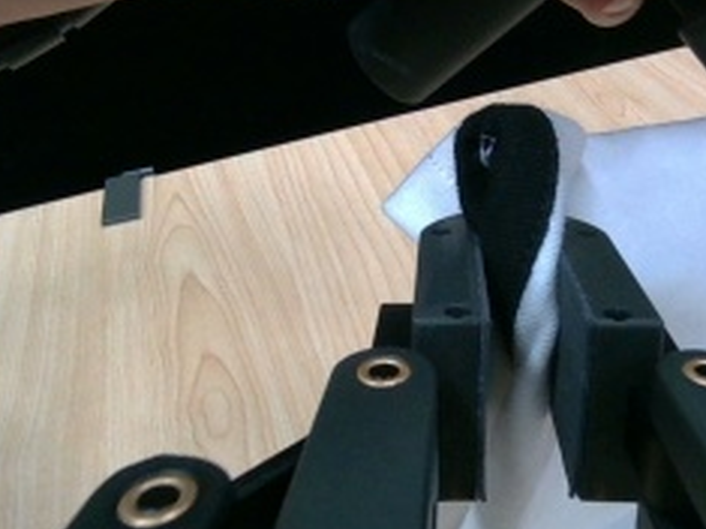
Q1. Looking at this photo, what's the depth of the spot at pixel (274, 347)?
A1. ~311 mm

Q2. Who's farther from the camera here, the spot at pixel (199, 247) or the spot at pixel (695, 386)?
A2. the spot at pixel (199, 247)

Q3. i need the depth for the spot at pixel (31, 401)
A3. ~312 mm

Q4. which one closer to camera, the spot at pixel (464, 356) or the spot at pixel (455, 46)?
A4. the spot at pixel (464, 356)

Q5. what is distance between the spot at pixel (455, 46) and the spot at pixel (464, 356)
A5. ~79 mm

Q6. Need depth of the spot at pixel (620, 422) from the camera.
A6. ~75 mm

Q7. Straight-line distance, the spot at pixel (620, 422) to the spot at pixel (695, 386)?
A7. ~12 mm

